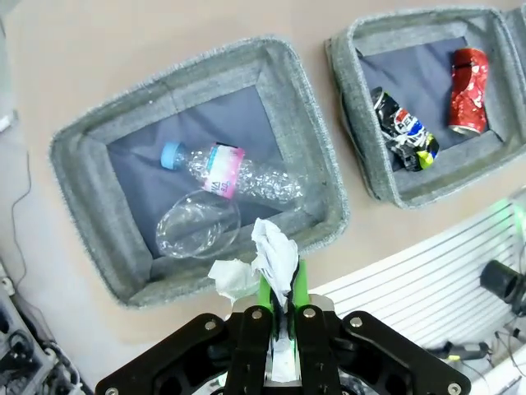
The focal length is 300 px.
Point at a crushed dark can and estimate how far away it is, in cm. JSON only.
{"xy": [406, 136], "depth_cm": 32.8}
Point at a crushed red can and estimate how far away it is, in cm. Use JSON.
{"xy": [470, 61], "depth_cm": 30.6}
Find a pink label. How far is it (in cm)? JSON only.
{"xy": [225, 160], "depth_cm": 31.3}
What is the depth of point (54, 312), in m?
1.360
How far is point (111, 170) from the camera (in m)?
0.345
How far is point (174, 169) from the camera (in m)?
0.326
